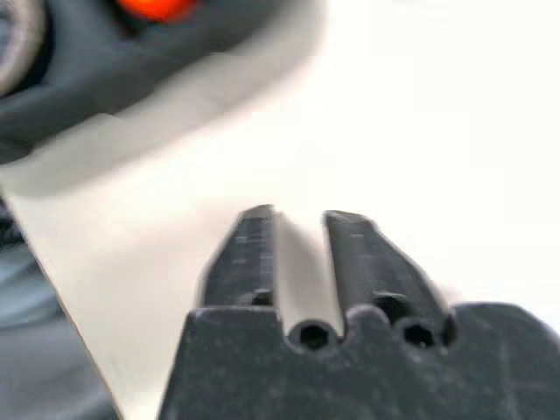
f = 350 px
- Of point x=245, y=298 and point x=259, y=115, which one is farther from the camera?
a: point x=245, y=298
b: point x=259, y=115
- b: point x=259, y=115
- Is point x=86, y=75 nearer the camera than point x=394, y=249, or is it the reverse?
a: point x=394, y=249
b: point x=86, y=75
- a: point x=394, y=249
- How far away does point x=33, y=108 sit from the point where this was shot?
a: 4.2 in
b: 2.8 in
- a: 4.2 in
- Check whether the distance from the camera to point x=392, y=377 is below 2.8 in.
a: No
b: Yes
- b: Yes
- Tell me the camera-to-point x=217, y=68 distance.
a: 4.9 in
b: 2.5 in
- a: 4.9 in
